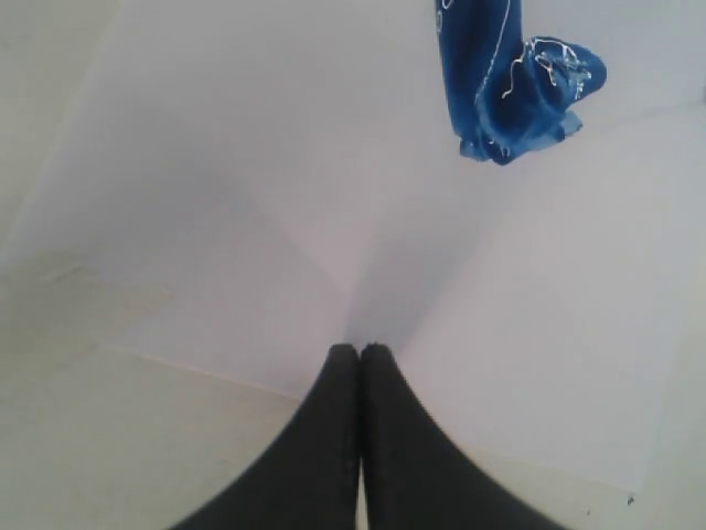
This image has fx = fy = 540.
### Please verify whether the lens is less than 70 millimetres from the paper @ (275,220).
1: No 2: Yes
1

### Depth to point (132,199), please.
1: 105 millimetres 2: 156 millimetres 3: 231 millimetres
1

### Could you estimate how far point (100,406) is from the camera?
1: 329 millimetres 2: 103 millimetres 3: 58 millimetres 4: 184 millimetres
2

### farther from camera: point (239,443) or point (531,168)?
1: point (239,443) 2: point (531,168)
2

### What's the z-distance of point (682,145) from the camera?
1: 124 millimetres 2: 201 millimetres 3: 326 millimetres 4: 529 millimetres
2

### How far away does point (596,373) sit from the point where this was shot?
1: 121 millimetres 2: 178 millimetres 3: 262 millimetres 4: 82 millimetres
2

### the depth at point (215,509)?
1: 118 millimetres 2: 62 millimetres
2

